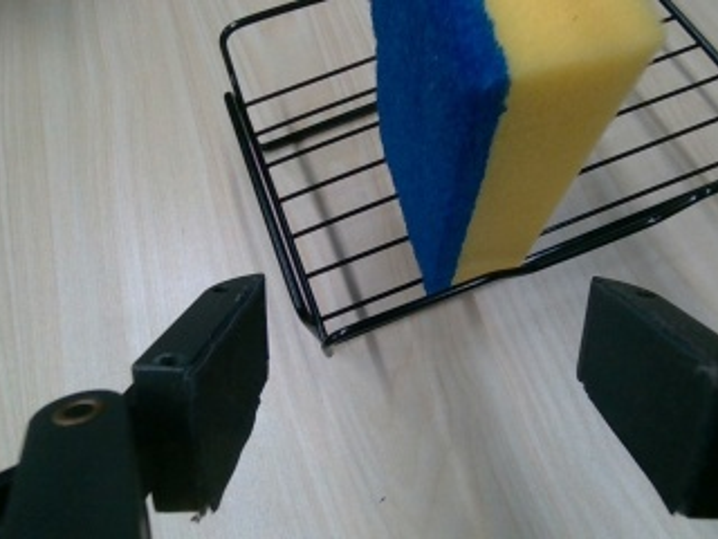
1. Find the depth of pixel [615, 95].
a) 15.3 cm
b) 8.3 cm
b
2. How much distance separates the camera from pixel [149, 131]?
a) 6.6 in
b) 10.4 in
b
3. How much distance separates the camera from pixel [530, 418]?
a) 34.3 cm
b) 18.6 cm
b
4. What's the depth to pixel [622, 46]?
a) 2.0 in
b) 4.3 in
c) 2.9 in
c
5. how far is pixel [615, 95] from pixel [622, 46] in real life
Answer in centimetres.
1.0 cm
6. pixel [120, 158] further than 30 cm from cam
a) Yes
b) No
b
